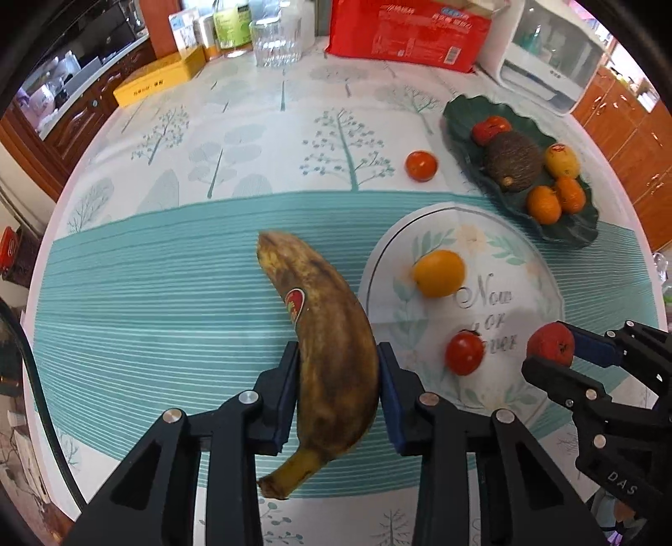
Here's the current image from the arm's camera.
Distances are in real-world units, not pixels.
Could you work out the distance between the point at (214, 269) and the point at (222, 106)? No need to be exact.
Approx. 237 mm
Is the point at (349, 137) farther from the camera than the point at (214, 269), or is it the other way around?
The point at (349, 137)
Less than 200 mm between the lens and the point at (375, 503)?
Yes
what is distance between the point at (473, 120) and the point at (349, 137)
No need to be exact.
Approx. 168 mm
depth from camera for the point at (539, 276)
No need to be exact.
Approx. 184 mm
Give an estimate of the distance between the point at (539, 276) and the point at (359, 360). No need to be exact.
Approx. 203 mm
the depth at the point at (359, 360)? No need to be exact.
Approx. 96 mm
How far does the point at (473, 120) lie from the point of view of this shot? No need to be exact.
Approx. 237 mm
